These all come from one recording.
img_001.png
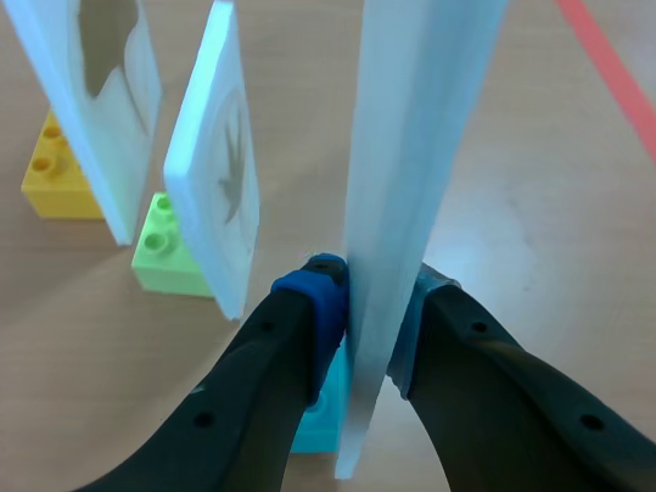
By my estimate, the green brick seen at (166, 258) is 15.9 cm from the camera.
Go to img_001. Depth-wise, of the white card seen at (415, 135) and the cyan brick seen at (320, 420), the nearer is the white card.
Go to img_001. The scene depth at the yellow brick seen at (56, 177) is 17.3 cm.
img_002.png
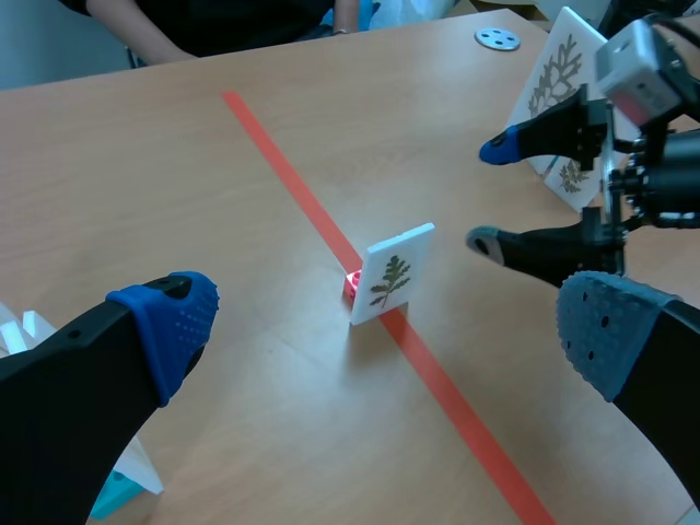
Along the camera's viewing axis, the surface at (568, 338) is 10.7 cm out.
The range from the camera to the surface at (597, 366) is 9.7 cm.
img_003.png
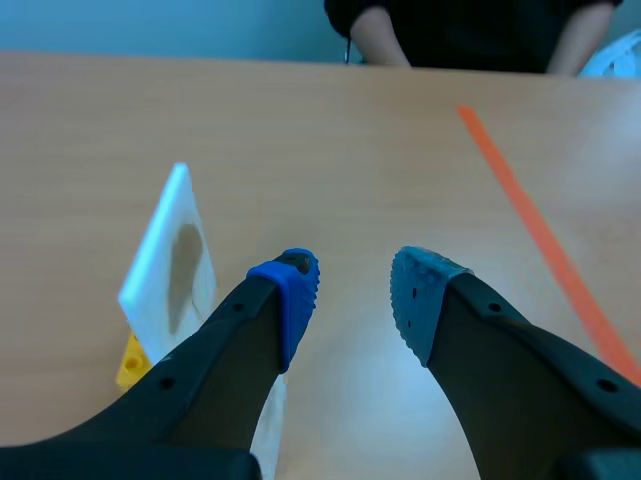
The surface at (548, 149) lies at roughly 41.0 cm from the camera.
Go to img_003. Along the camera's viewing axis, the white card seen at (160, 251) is 15.6 cm out.
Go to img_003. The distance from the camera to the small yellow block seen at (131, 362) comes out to 21.4 cm.
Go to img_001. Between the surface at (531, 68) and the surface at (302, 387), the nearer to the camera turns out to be the surface at (302, 387).
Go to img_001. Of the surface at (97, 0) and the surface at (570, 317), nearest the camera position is the surface at (97, 0).
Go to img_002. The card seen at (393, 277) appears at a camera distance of 31.8 cm.
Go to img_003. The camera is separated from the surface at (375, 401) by 22.4 cm.
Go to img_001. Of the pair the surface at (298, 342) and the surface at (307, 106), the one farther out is the surface at (307, 106).
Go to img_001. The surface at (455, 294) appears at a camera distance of 11.9 cm.
